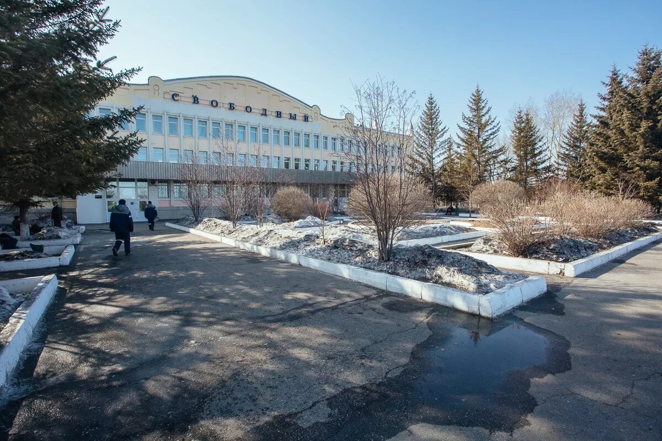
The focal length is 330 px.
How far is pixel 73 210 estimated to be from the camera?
29.2m

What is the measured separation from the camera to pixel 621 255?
9.98 m

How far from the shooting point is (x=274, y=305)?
5.47 m

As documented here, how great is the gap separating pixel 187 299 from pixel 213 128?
33450 mm

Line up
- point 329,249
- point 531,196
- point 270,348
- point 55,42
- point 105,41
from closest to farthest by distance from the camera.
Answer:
point 270,348
point 55,42
point 105,41
point 329,249
point 531,196

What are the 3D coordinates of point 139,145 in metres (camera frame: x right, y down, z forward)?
(-5.59, -2.19, 9.65)

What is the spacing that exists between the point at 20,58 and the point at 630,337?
343 inches

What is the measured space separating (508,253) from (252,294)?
6904 mm

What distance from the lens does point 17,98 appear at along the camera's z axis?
4.40 meters

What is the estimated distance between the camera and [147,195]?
31.6m

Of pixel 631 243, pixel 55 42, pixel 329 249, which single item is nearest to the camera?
pixel 55 42

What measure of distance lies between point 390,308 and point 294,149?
38.2 m

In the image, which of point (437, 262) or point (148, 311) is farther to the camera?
point (437, 262)

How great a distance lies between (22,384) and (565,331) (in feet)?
20.5

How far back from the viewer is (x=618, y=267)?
841 cm

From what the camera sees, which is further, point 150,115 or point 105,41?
point 150,115

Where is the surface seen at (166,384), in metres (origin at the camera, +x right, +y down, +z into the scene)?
(-1.56, 1.56, 3.15)

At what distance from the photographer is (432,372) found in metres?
3.37

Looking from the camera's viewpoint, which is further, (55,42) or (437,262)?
(437,262)

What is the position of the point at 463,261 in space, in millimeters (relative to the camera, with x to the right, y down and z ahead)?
(2657, 823, 6609)

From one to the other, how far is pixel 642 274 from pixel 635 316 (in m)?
3.75

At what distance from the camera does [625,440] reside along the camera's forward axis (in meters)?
2.38

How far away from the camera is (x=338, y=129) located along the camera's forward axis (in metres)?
45.9
